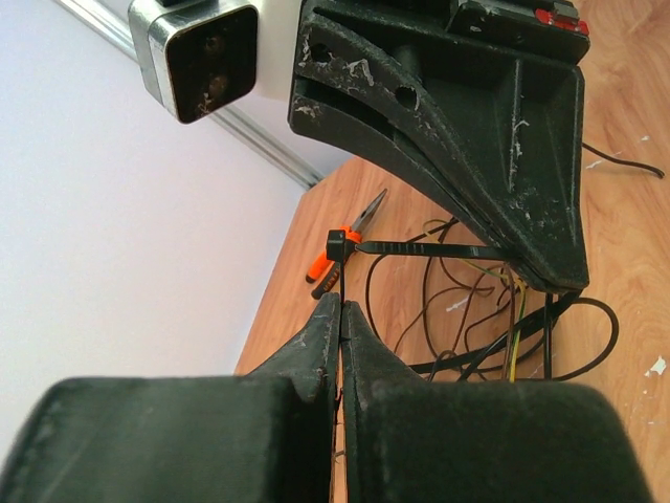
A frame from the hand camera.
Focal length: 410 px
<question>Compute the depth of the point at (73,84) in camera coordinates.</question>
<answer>The depth of the point at (73,84) is 0.634 m.</answer>
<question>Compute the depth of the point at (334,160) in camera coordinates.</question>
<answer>The depth of the point at (334,160) is 0.831 m.</answer>
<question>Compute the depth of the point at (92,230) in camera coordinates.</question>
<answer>The depth of the point at (92,230) is 0.574 m.</answer>
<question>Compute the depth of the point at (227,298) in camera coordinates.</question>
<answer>The depth of the point at (227,298) is 0.667 m.</answer>
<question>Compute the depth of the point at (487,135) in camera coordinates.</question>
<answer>The depth of the point at (487,135) is 0.140 m.</answer>
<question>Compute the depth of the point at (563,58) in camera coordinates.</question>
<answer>The depth of the point at (563,58) is 0.143 m.</answer>
